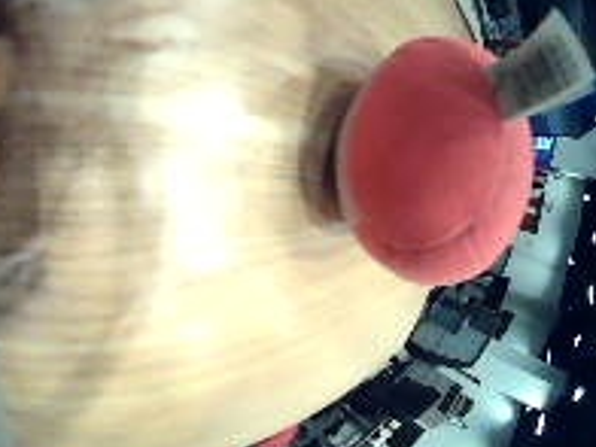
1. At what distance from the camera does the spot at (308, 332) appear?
around 16.8 centimetres
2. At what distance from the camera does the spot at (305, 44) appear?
around 9.4 centimetres
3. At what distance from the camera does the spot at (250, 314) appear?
around 12.4 centimetres
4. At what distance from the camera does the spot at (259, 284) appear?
around 12.1 centimetres
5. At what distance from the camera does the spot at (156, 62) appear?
around 5.7 centimetres
